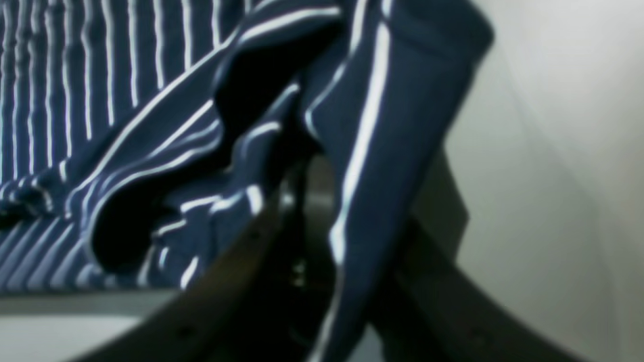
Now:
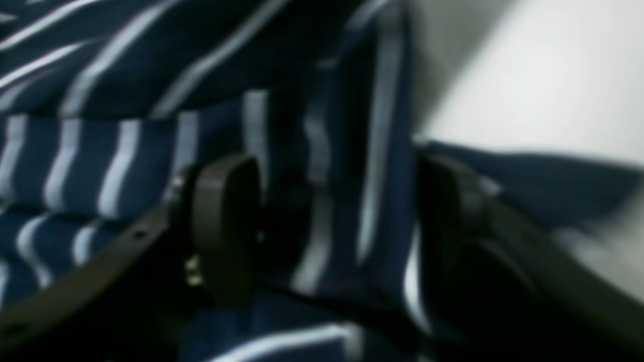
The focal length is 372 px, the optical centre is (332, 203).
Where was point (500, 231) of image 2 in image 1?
on the gripper
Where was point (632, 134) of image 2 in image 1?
out of view
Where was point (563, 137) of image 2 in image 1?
out of view
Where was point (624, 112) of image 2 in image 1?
out of view
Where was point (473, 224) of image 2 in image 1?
on the gripper
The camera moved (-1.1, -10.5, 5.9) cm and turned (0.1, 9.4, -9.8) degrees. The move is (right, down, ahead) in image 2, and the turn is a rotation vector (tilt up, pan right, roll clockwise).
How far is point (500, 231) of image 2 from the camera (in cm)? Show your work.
Match in image 1: it moves with the camera, so can't triangulate
Depth ~ 7.5 cm
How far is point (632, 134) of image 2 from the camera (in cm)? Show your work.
Match in image 1: out of view, so can't triangulate
Depth ~ 11.9 cm
